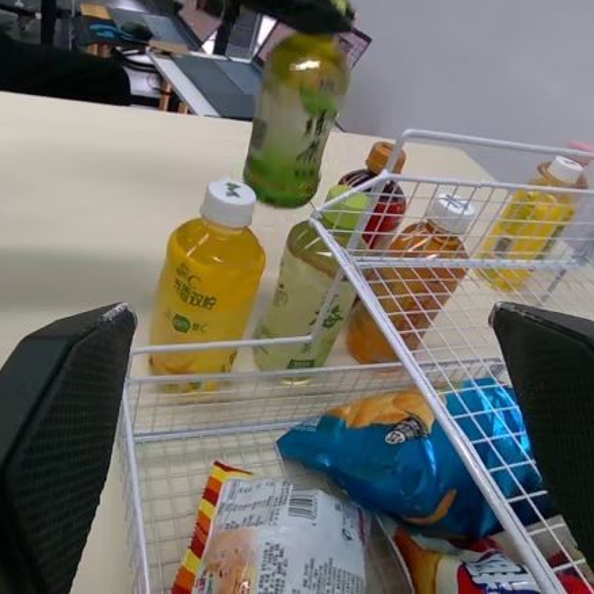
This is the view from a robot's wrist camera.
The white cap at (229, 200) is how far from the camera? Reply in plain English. I'd estimate 30.2 cm.
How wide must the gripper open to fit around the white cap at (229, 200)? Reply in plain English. It's about 2.8 cm across.
